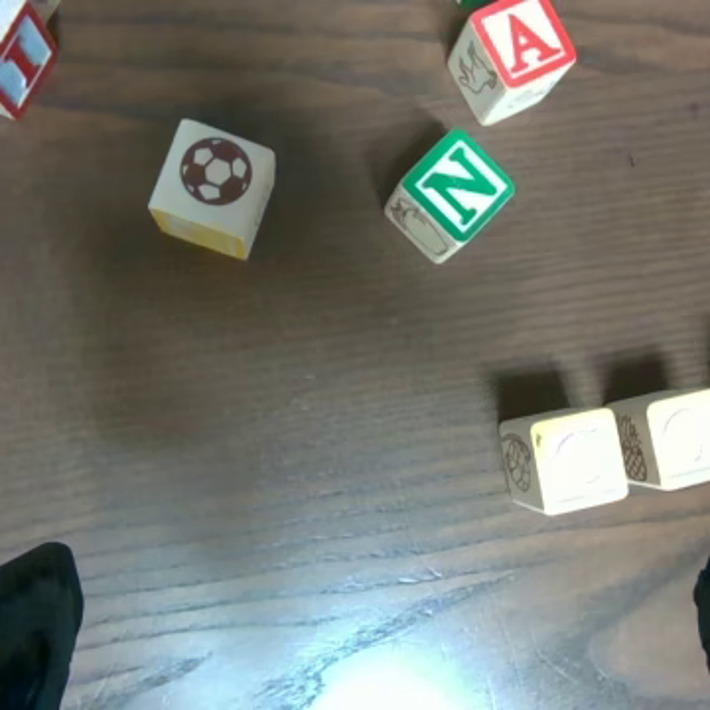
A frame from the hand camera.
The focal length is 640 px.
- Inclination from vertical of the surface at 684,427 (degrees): 90 degrees
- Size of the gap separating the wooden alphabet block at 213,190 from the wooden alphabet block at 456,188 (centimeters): 4 centimetres
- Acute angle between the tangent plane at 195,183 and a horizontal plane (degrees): 1 degree
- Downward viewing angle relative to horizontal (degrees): 81 degrees
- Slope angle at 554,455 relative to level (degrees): 1 degree
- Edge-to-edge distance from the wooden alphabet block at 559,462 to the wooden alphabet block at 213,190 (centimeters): 10 centimetres
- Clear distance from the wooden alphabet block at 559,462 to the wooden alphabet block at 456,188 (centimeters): 6 centimetres
